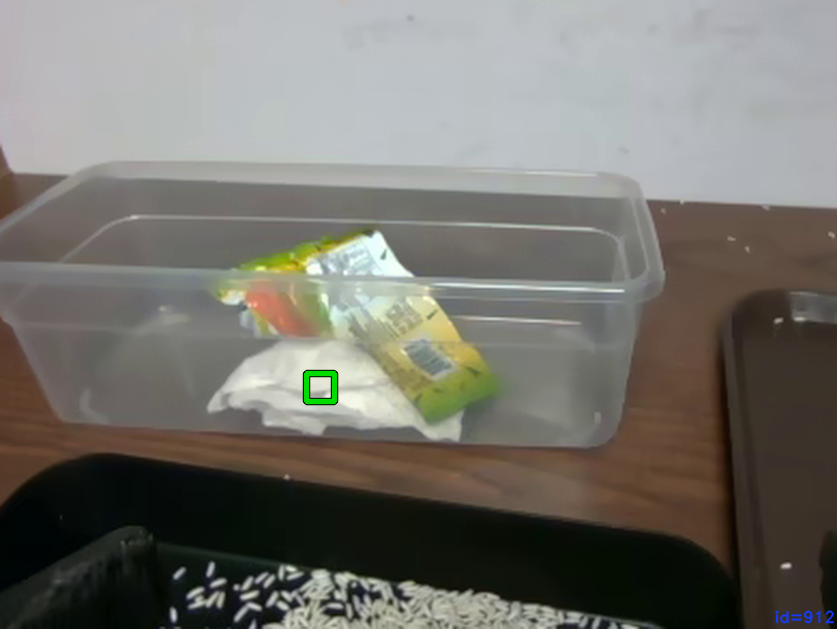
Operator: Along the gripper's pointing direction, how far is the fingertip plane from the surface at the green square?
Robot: 21.3 centimeters.
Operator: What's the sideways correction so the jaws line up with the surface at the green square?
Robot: Left: 8.3 centimeters.
